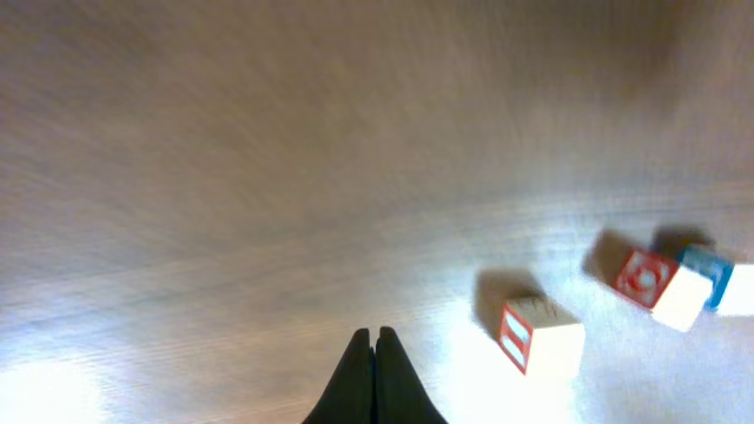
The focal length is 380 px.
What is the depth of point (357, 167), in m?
0.18
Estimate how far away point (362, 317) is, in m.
0.20
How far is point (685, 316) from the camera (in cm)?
21.4
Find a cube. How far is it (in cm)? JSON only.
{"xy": [540, 337], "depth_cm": 19.4}
